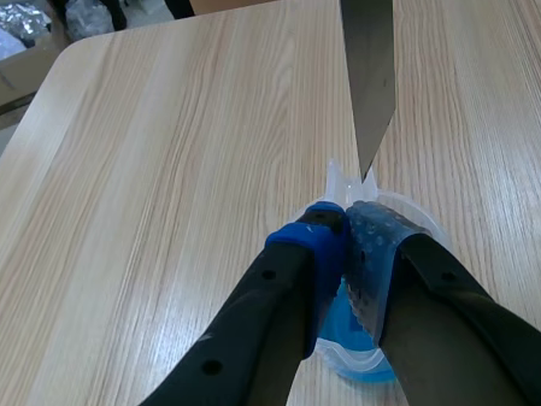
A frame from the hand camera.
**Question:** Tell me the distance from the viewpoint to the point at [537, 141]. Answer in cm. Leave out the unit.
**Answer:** 36.0

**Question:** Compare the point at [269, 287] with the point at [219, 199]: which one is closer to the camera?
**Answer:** point at [269, 287]

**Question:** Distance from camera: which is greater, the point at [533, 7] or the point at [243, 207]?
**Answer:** point at [533, 7]

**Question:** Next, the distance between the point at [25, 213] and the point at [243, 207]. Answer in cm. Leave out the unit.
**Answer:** 22.6

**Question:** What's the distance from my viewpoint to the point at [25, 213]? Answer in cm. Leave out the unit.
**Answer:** 47.1

